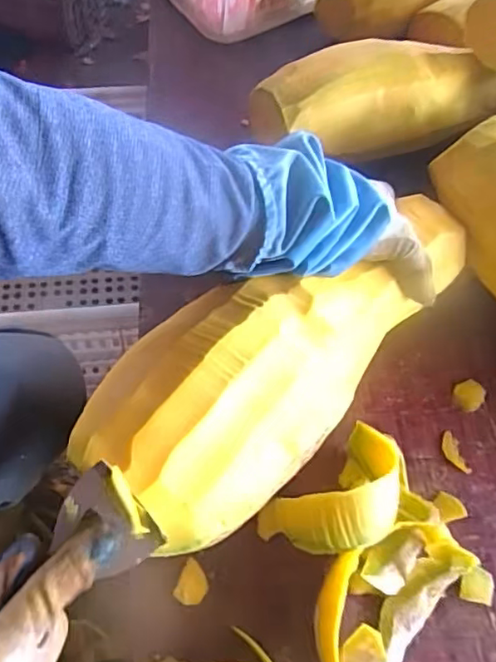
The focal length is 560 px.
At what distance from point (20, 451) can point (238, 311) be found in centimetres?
17.4

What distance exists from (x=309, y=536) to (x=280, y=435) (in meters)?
0.099

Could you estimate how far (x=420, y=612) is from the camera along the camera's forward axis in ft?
1.424

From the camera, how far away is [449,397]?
510 millimetres

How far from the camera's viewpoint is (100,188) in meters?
0.282

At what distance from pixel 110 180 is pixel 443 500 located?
1.139ft

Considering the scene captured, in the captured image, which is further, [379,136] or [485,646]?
[379,136]

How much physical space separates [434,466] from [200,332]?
231mm

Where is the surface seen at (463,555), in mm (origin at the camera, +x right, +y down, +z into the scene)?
(135, 139, 420)

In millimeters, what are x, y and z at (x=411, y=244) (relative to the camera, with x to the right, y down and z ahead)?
(115, -69, 427)

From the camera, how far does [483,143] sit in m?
0.471

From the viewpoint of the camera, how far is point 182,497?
34.3cm

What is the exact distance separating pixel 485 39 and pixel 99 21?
102.6 cm

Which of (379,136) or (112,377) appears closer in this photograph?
(112,377)

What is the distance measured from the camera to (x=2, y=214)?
0.250m

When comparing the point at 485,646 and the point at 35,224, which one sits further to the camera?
the point at 485,646

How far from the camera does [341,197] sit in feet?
1.293

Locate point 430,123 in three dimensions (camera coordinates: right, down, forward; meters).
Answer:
(0.170, -0.204, 0.543)

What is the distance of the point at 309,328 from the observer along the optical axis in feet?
1.251

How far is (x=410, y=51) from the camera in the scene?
0.524 m

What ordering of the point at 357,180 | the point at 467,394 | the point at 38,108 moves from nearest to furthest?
the point at 38,108 → the point at 357,180 → the point at 467,394

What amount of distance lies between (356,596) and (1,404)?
280mm

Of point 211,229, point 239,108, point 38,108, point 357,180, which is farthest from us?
point 239,108
